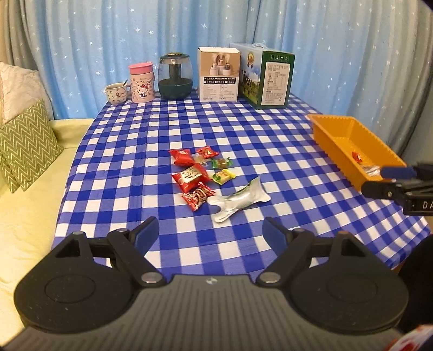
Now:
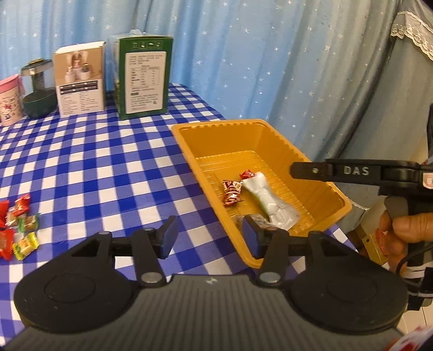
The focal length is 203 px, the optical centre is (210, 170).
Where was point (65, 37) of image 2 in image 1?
[182, 39]
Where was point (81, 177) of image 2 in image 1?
[249, 140]
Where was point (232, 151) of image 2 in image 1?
[336, 136]
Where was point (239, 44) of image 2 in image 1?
[324, 59]
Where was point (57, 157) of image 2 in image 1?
[220, 127]
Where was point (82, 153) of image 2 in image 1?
[240, 126]
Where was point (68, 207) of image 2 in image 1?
[248, 156]
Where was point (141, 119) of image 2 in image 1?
[271, 110]
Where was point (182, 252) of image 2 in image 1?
[326, 183]
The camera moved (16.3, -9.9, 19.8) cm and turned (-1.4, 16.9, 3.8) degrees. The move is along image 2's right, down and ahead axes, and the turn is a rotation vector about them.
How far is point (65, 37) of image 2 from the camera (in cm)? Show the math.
In image 1: (182, 39)
Lens distortion: too large to triangulate
Depth ~ 49.1 cm
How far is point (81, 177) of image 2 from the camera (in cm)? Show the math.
In image 1: (249, 140)
Lens distortion: too large to triangulate
Depth ~ 29.5 cm
